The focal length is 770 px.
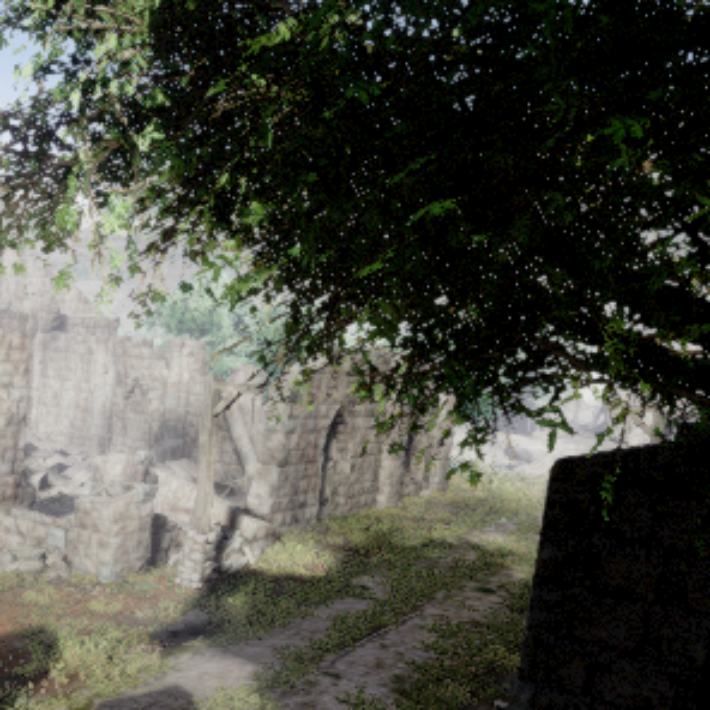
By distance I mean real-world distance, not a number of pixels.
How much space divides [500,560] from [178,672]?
12.4 metres

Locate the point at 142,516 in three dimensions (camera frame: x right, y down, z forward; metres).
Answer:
(-4.94, 3.79, 16.99)

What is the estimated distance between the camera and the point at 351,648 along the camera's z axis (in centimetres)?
1380

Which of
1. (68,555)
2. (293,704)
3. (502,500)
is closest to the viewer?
(293,704)

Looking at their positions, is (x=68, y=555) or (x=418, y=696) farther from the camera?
(x=68, y=555)

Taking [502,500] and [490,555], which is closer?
[490,555]

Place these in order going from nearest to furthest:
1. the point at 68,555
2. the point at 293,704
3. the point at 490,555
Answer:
the point at 293,704
the point at 68,555
the point at 490,555

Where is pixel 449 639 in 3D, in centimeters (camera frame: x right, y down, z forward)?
(182, 560, 1482)

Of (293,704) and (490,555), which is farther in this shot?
(490,555)

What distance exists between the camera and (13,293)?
46.7 m

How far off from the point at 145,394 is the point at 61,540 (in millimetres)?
18413

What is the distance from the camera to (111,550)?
16.2 meters

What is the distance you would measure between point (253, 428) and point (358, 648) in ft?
61.3

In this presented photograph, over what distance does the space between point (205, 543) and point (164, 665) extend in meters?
4.84

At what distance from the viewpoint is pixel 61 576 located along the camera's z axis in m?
16.2

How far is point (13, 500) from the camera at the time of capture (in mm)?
19123

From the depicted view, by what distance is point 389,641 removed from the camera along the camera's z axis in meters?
14.4

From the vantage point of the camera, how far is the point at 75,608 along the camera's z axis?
561 inches

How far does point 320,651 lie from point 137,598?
447 centimetres

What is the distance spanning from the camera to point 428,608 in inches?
662

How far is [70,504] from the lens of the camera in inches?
940

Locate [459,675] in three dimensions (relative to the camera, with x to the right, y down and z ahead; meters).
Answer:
(1.77, 5.55, 13.00)

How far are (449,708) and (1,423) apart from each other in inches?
525
